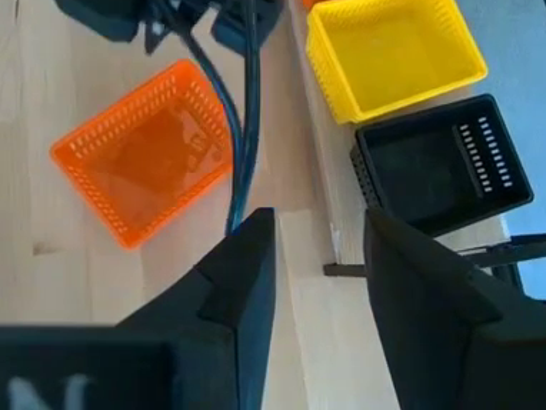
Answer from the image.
If the black basket at pixel 438,169 were picked up and set down at the orange basket at pixel 146,156, it would have traveled across the image to the left.
With respect to the yellow basket at pixel 393,55, the fingertips show up on the left side of the frame.
the on-screen vertical direction for getting the yellow basket at pixel 393,55 to the orange basket at pixel 146,156 is down
Sliding the black basket at pixel 438,169 over to the yellow basket at pixel 393,55 would move it in the image in this vertical direction: up.
